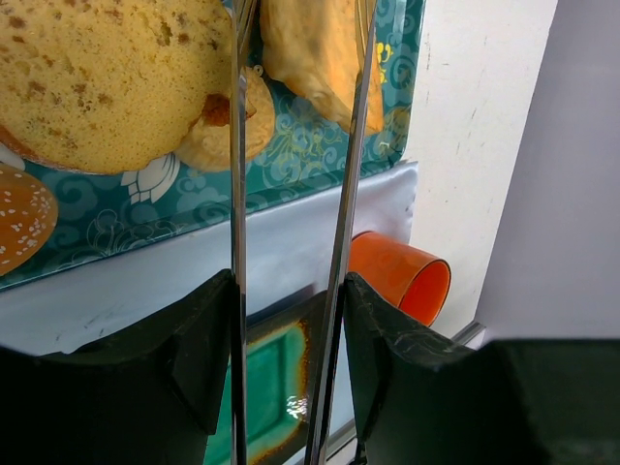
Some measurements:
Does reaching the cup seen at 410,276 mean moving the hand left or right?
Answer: right
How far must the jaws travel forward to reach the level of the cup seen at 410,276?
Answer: 100mm
